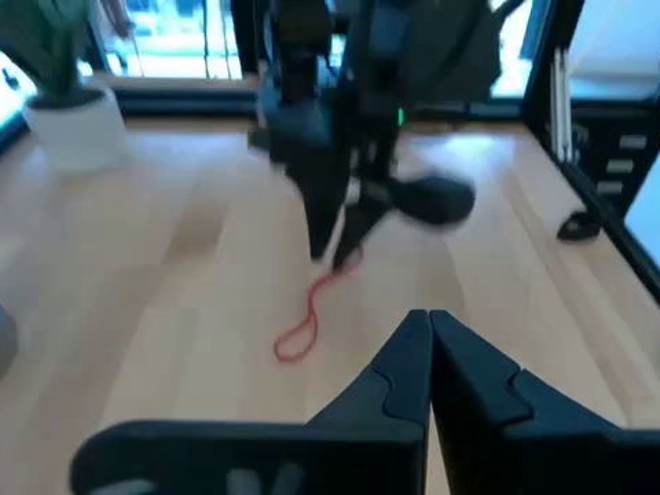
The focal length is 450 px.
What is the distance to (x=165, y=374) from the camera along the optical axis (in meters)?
0.34

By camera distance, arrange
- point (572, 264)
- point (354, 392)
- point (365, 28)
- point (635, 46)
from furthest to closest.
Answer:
point (635, 46) > point (572, 264) > point (365, 28) > point (354, 392)

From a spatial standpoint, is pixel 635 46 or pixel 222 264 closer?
pixel 222 264

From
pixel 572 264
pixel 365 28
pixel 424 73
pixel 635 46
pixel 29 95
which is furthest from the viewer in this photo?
pixel 635 46

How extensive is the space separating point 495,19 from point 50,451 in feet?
1.25

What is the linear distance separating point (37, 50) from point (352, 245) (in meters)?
0.39

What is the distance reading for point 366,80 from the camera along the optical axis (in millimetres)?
299

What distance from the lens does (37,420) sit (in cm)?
32.0

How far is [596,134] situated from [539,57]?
160 millimetres

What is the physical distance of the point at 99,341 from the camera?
36.9 cm

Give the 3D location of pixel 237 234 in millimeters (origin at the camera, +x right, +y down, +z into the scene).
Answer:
(-95, -13, 472)

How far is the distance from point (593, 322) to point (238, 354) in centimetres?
30.9

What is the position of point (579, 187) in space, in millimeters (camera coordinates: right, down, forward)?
(316, -76, 536)

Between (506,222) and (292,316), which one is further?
(506,222)

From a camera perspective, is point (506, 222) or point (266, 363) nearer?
point (266, 363)

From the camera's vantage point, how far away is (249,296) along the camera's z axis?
405mm

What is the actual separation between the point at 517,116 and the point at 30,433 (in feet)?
2.30

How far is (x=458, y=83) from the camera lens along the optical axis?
0.25 m

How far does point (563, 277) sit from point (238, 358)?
314 millimetres

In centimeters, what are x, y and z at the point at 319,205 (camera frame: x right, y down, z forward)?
(-0.8, -3.4, 36.1)

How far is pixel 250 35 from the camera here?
0.92 metres

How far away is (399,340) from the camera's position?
85 mm

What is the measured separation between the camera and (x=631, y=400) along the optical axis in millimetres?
318
